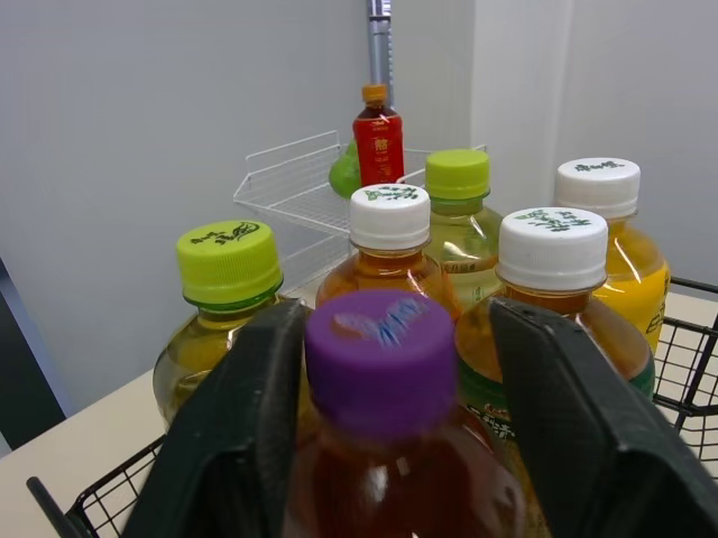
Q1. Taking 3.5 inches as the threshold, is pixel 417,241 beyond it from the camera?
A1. Yes

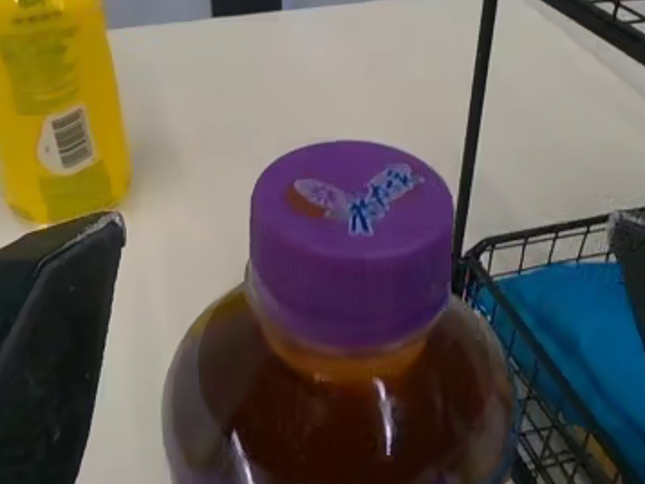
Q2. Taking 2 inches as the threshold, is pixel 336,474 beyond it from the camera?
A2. Yes

